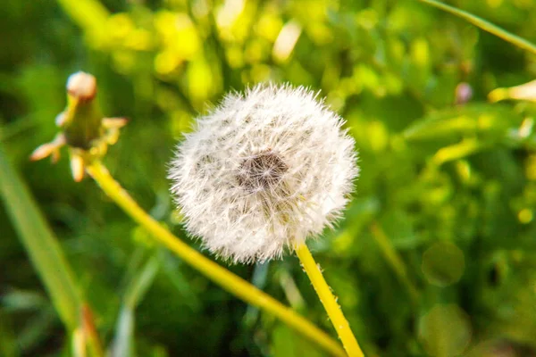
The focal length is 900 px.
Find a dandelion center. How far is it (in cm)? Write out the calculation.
Position in the image: (262, 171)
Edge pixels: (238, 182), (283, 161)
Size in the image = sqrt((283 - 238)^2 + (182 - 161)^2) = 50 px
True size ≈ 1.1 cm
Distance from the camera = focal length * true size / size in the image = 900 * 1.1 / 50 = 19.8 cm
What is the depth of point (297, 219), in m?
0.204
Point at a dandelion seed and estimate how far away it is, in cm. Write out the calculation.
Position in the image: (263, 172)
Edge pixels: (185, 224), (342, 120)
Size in the image = sqrt((342 - 185)^2 + (224 - 120)^2) = 188 px
True size ≈ 4.4 cm
Distance from the camera = focal length * true size / size in the image = 900 * 4.4 / 188 = 21.1 cm
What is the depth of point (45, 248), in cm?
30.2
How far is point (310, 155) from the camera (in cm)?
21.1
